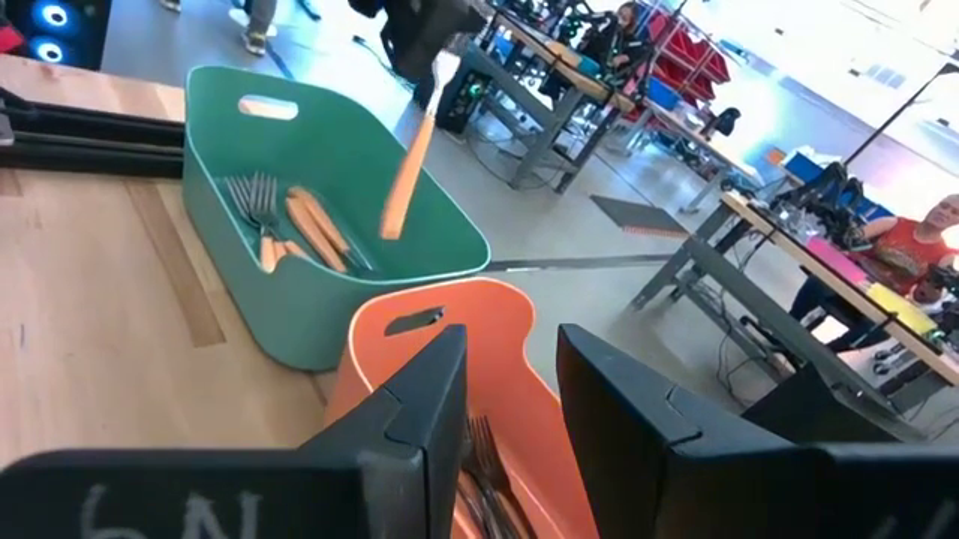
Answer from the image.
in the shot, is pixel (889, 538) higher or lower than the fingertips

Lower

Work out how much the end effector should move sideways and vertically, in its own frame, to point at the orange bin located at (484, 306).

Left 5 millimetres, down 109 millimetres

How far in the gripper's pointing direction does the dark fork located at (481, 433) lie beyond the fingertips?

Roughly 239 millimetres

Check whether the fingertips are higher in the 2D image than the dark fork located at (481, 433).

Yes

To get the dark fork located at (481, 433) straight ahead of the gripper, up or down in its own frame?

Down

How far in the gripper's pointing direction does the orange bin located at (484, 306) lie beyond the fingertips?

Roughly 257 millimetres

